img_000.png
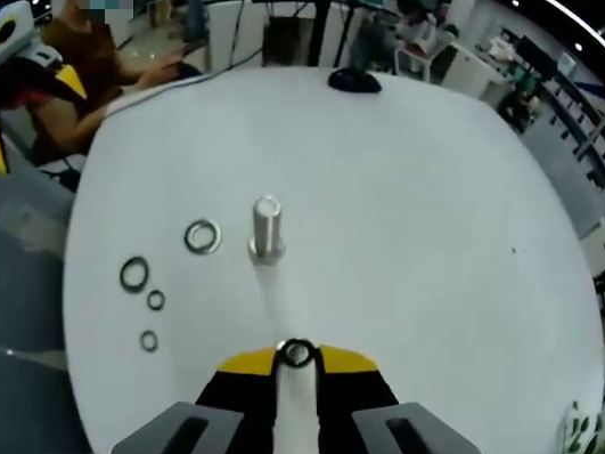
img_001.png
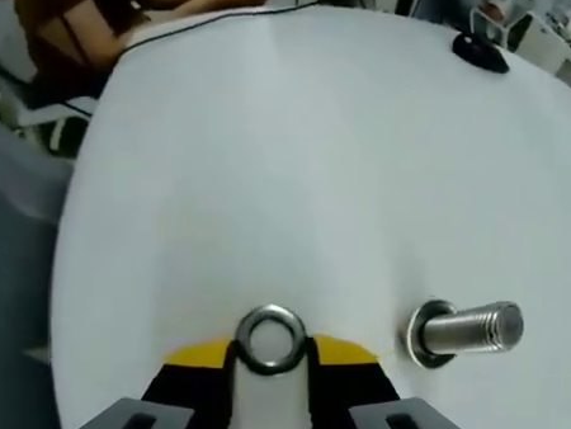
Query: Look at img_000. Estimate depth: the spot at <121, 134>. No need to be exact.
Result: It's about 273 millimeters away.
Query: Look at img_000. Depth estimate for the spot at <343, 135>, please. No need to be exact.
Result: I'd say 319 millimeters.
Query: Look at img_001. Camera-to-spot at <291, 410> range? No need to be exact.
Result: Estimated at 108 millimeters.
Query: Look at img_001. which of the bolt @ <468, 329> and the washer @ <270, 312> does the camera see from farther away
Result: The washer, by depth.
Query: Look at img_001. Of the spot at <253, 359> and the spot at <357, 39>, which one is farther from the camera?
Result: Looks like the spot at <357, 39>.
